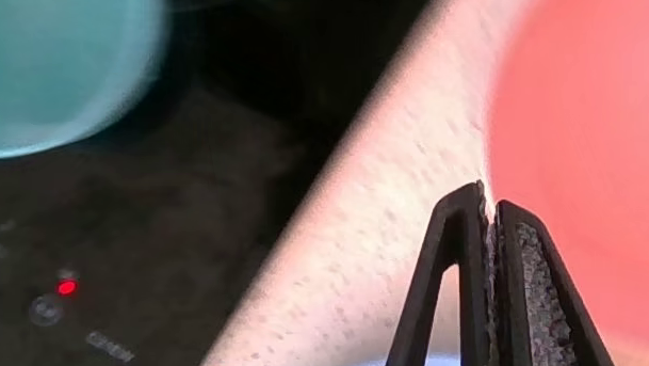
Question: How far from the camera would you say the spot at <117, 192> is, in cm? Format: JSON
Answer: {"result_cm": 32.0}

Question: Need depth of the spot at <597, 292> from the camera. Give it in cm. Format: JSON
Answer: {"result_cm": 31.4}

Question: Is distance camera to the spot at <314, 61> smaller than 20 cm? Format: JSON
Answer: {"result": false}

